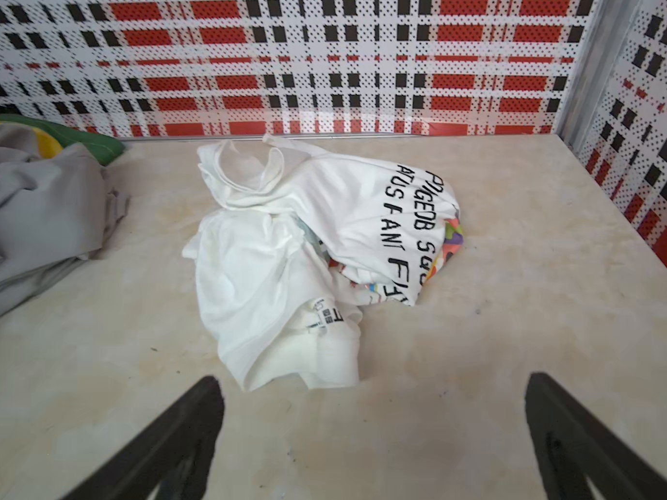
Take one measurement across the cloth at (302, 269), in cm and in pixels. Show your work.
Actual size ~ 23.7 cm
Endpoints: (183, 251), (420, 287)
Size in the image = sqrt((420 - 183)**2 + (287 - 251)**2) = 240 px
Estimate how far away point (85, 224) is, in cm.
33.7
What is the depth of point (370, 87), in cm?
54.8
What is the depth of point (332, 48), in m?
0.510
